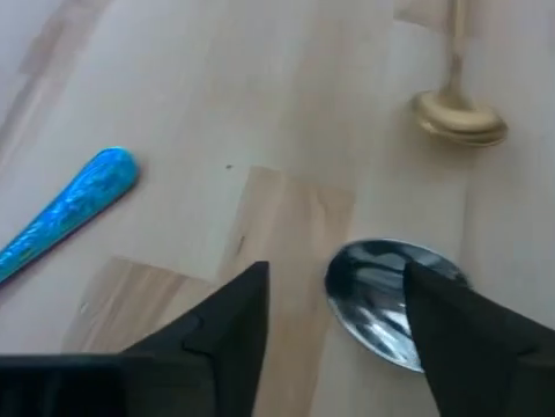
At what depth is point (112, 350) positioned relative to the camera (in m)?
0.133

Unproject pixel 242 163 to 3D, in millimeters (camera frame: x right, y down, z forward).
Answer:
(-14, -18, 154)

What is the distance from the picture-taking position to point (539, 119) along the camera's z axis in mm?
158

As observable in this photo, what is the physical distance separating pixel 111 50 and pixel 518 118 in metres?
0.184

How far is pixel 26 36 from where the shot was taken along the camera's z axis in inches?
6.93

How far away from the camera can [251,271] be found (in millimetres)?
98

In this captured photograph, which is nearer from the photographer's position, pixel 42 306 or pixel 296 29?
pixel 42 306

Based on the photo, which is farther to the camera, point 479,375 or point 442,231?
point 442,231

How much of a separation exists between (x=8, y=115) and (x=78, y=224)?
6.0cm

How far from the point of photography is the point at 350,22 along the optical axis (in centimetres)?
17.7

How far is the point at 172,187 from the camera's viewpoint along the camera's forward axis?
0.151 metres

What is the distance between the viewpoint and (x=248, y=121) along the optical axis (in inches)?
6.31

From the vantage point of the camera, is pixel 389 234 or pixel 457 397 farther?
pixel 389 234

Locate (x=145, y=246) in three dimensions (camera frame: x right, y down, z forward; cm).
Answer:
(-4.9, 1.4, 14.4)

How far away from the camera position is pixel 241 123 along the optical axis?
0.525 feet

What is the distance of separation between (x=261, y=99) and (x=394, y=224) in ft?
0.254

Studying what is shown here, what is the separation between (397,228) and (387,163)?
28 mm

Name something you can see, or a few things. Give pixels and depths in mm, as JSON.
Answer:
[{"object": "silver bowl", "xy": [380, 298], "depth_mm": 119}]
